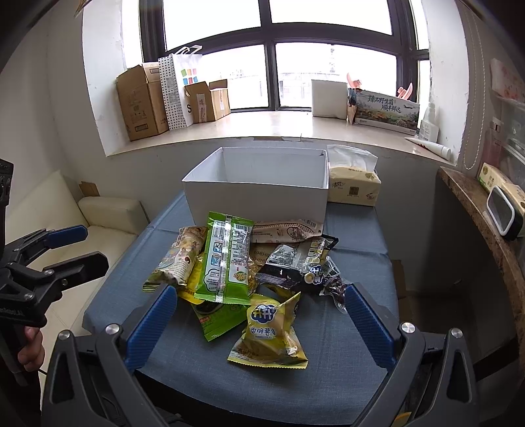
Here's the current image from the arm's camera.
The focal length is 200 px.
After mirroring the image left-to-right, is the tissue pack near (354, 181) on the right or left side?
(A) right
(B) left
-> (B)
A horizontal scan of the image sees the long green packet near (223, 282) before the tissue pack. At which edge, left or right, does the scan finish?
(A) right
(B) left
-> (A)
After a quarter turn clockwise of the image, which of the long green packet near (223, 282) or the tissue pack lies closer to the left edge?
(A) the tissue pack
(B) the long green packet
-> (B)
Which direction should the tissue pack be pushed, away from the camera or toward the camera, so it ends up the same distance from the lens as the long green packet near (223, 282)?
(A) away from the camera
(B) toward the camera
-> (B)
A time-of-flight sensor at the camera times light round trips. Which gives the shorter round trip: the tissue pack or the long green packet near (223, 282)?
(A) the tissue pack
(B) the long green packet
-> (B)
